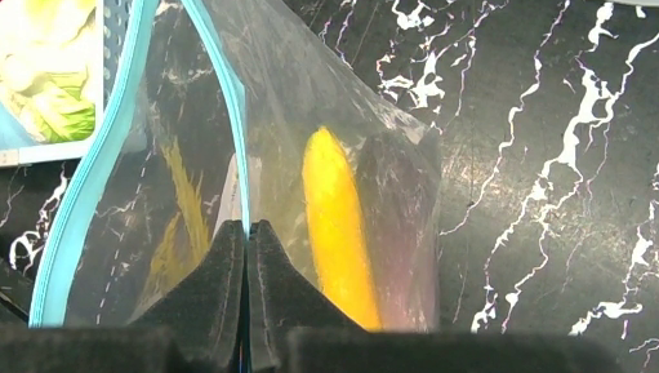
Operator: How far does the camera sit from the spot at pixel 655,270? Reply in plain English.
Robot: 36.4 centimeters, roughly.
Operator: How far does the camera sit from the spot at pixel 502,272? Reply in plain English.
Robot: 37.8 centimeters, roughly.
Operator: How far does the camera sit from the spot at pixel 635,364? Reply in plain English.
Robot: 36.2 centimeters, roughly.
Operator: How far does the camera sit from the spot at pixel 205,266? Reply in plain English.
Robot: 10.7 centimeters, roughly.
